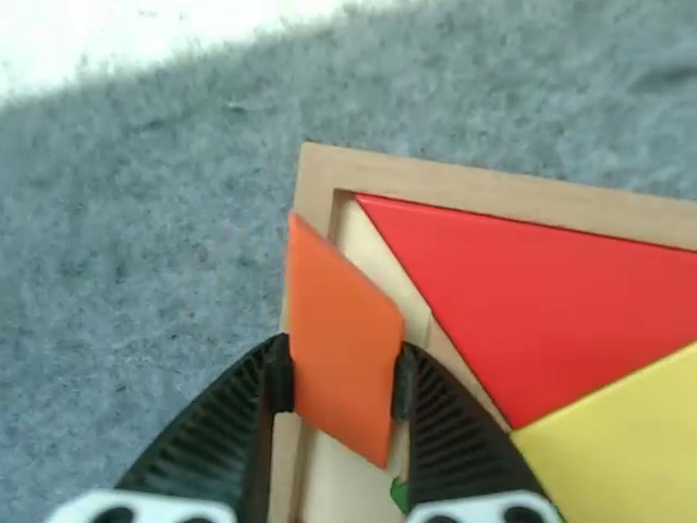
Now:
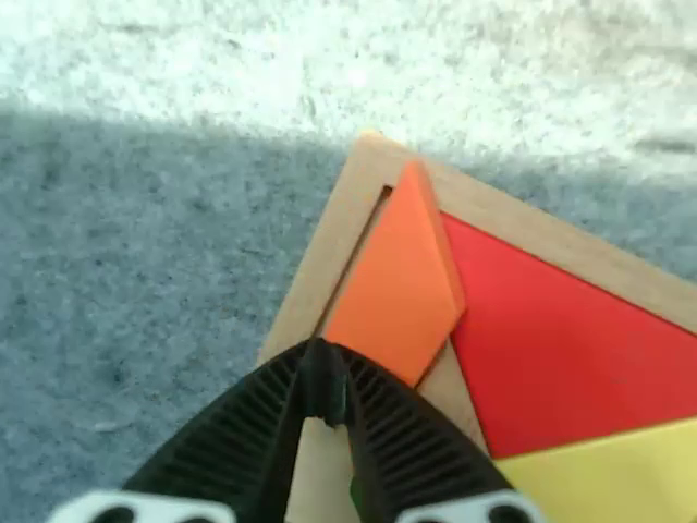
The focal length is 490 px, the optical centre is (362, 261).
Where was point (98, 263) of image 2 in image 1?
[174, 329]
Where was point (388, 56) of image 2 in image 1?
[373, 76]
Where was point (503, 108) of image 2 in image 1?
[493, 89]
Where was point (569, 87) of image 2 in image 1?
[552, 49]
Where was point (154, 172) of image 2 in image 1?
[201, 238]
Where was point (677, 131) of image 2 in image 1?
[676, 59]
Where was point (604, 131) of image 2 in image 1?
[601, 81]
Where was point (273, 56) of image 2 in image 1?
[275, 108]
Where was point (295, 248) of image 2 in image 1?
hidden
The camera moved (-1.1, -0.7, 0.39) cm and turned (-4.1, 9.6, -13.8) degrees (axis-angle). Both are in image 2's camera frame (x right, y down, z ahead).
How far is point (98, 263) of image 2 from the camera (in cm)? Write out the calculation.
Match in image 1: (174, 329)
Lens distortion: small
Corrected for the turn = (174, 329) rotated by (4.1, -9.6, 13.8) degrees = (66, 237)
Disparity in x = 66 - 98 = -32 px
Pixels from centre = 66 - 362 = -296 px
Depth = (focal length * move right - pixels from centre * move ahead) / disparity = (490 * (-1.1) - (-296) * 0.39) / (-32) = (-539 - (-115.44)) / (-32) = -423.56 / (-32) = 13.2 cm
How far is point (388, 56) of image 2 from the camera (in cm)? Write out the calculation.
Match in image 1: (373, 76)
Lens distortion: small
Corrected for the turn = (373, 76) rotated by (4.1, -9.6, 13.8) degrees = (340, 33)
Disparity in x = 340 - 388 = -48 px
Pixels from centre = 340 - 362 = -22 px
Depth = (focal length * move right - pixels from centre * move ahead) / disparity = (490 * (-1.1) - (-22) * 0.39) / (-48) = (-539 - (-8.58)) / (-48) = -530.42 / (-48) = 11.1 cm
